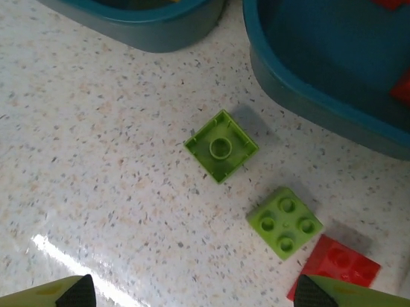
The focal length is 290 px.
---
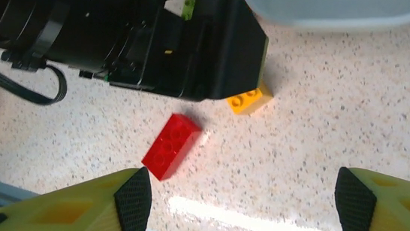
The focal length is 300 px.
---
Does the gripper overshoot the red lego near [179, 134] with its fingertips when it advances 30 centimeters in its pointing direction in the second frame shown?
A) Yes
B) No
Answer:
A
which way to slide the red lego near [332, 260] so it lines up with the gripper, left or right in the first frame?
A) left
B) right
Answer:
A
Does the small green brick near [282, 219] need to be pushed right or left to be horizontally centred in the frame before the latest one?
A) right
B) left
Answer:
B
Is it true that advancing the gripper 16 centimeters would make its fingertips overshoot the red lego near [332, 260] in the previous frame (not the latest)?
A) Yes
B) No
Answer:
A
